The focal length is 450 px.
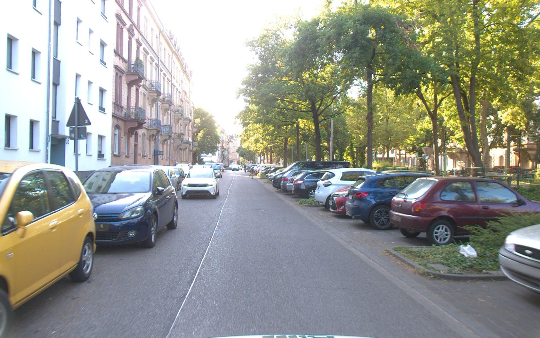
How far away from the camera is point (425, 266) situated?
6.77 meters

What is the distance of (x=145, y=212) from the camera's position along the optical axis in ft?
26.9

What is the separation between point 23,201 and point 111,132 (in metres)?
28.5

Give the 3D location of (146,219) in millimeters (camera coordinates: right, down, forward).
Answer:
(-2279, 897, 8092)

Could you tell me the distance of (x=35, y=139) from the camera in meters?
20.6

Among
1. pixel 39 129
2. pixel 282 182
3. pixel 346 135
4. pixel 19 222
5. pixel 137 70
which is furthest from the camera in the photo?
pixel 346 135

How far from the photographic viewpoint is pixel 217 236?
10152 mm

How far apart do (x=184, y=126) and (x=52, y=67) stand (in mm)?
52603

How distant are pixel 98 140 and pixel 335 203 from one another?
2004 cm

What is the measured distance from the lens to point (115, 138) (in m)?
35.3

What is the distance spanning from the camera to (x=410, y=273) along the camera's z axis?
6886mm

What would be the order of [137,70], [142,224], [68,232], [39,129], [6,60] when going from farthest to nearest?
[137,70] → [39,129] → [6,60] → [142,224] → [68,232]

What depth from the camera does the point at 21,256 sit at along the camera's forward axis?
4077mm

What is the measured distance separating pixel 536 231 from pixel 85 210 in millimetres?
5702

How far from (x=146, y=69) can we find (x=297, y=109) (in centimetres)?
1706

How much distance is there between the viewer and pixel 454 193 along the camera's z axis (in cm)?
881

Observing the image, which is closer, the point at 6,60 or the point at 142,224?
the point at 142,224

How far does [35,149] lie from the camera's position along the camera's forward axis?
2061cm

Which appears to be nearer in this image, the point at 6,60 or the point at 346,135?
the point at 6,60

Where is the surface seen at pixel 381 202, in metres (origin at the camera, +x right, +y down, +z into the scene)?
(2.79, 0.88, 11.81)

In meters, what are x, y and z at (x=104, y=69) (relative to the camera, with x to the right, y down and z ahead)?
(-11.36, -6.16, 30.35)

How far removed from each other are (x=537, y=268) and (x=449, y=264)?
2.20 meters

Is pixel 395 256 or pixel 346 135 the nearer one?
pixel 395 256
